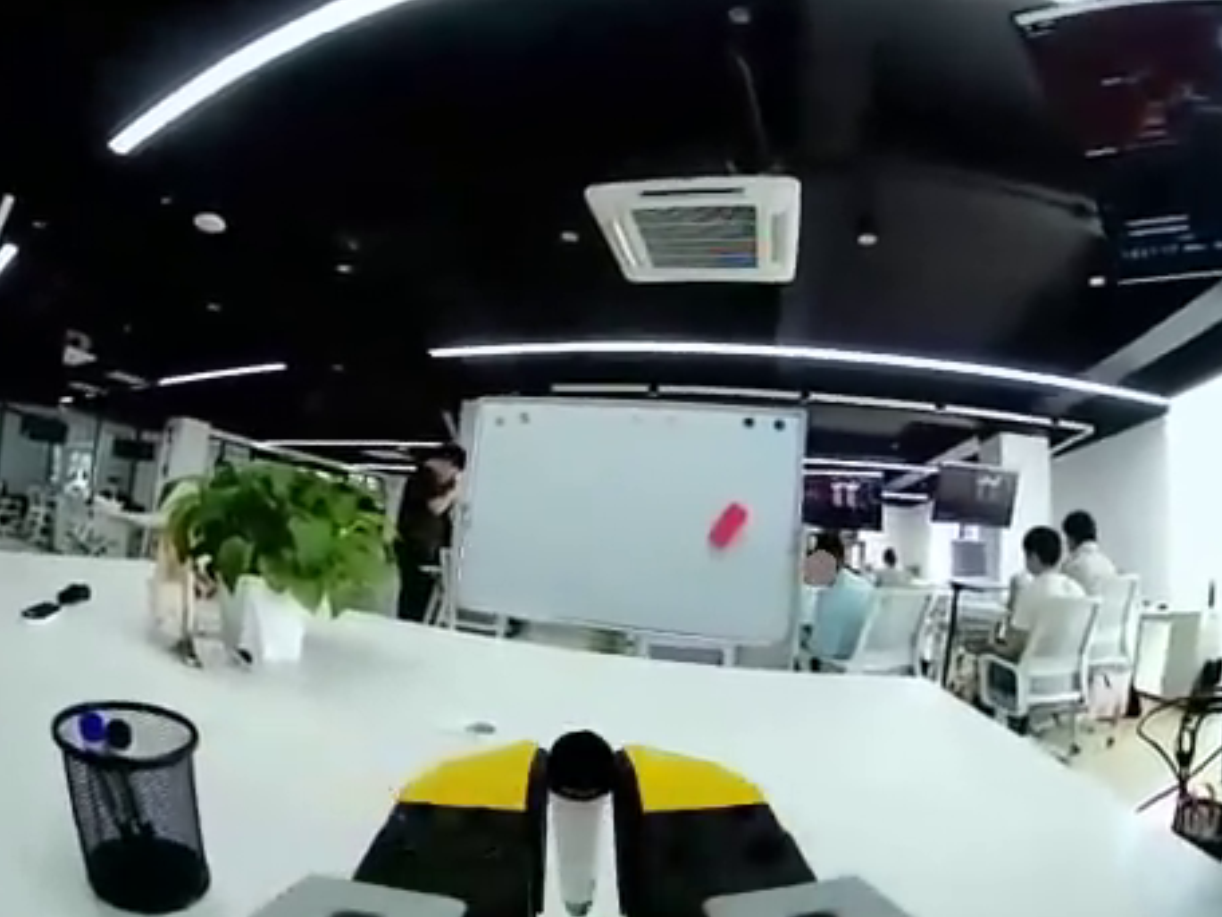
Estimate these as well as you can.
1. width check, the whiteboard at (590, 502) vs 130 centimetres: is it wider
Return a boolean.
false
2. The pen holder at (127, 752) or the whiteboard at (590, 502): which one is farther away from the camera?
the whiteboard
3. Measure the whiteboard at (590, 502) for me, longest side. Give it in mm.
918 millimetres
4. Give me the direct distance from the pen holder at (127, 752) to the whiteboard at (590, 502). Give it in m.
1.331 metres
